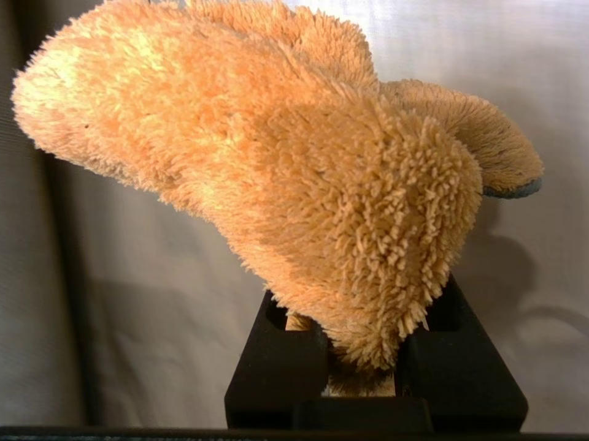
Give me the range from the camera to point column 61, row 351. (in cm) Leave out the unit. 37.9
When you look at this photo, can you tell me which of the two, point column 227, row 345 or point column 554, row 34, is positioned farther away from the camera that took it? point column 227, row 345
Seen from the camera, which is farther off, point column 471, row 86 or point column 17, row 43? point column 17, row 43
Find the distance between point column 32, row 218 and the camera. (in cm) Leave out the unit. 32.4
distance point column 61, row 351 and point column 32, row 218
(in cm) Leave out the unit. 13.5
